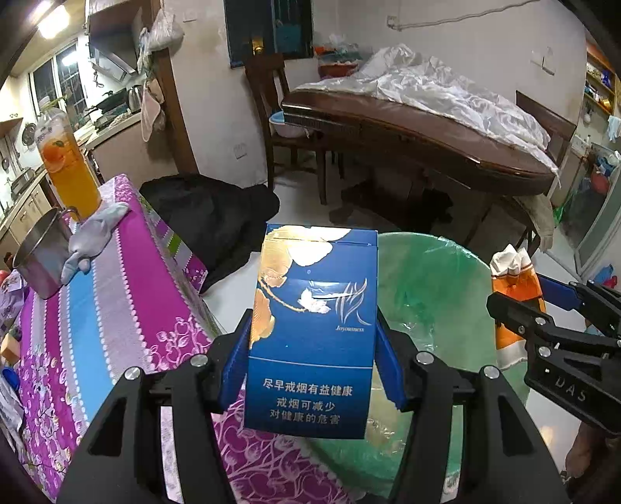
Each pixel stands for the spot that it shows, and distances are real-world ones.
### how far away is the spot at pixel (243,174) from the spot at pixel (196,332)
~154 cm.

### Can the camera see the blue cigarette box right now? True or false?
True.

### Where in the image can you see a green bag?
(427,279)

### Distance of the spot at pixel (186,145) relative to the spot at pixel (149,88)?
~44 cm.

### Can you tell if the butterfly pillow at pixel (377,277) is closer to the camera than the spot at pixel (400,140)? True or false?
No butterfly pillow visible.

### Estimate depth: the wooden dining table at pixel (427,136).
~42 cm.

